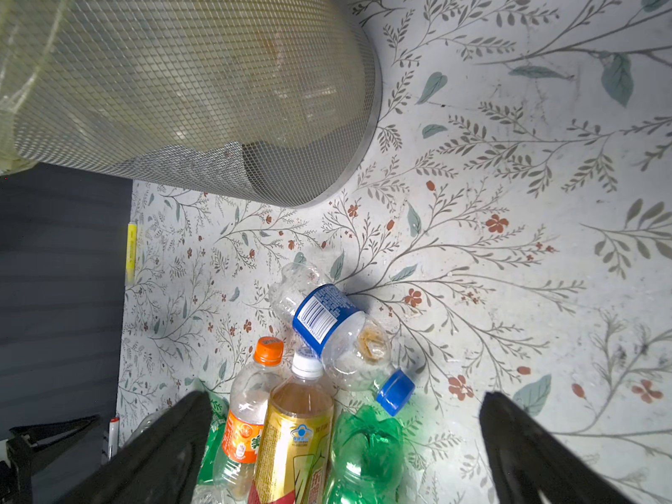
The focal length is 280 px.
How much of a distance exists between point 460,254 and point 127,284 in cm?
70.4

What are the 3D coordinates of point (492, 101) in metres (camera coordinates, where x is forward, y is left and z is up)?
(0.224, -0.129, 0.116)

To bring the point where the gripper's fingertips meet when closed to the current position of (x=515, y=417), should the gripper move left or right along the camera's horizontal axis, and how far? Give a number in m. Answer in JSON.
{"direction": "right", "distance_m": 0.045}

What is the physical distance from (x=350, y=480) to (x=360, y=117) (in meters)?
0.29

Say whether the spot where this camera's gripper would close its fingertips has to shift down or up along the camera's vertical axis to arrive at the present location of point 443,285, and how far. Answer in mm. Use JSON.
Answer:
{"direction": "up", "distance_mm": 22}

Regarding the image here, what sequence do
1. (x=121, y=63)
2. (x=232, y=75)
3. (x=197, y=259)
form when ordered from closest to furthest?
(x=121, y=63) → (x=232, y=75) → (x=197, y=259)

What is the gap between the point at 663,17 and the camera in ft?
0.55

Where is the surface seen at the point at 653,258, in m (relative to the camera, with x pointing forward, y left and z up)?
(0.164, -0.194, -0.004)

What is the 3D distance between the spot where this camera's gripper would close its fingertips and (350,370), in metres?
0.14

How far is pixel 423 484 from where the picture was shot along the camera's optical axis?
23.9 centimetres

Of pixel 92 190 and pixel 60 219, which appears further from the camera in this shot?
pixel 92 190

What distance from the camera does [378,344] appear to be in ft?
0.79

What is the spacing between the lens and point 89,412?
0.66 m

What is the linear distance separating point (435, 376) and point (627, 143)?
206mm

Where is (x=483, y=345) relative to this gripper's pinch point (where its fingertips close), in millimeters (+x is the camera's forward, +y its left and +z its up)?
(122, -111, -19)

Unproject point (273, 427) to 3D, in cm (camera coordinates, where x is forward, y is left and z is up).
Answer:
(26.2, 5.6, -14.9)

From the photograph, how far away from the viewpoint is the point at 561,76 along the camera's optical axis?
0.20 metres

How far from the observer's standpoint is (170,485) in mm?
85

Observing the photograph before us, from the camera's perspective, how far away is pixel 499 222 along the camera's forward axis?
8.51 inches

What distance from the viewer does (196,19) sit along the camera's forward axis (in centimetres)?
14.7

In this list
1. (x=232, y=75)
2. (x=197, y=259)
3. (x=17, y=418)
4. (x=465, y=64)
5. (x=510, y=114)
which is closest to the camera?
(x=232, y=75)

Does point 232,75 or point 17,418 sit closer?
point 232,75

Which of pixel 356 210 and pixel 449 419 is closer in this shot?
pixel 449 419

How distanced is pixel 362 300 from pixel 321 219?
100 millimetres

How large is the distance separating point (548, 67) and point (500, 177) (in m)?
0.08

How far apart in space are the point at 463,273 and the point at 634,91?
15.4 cm

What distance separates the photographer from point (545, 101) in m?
0.20
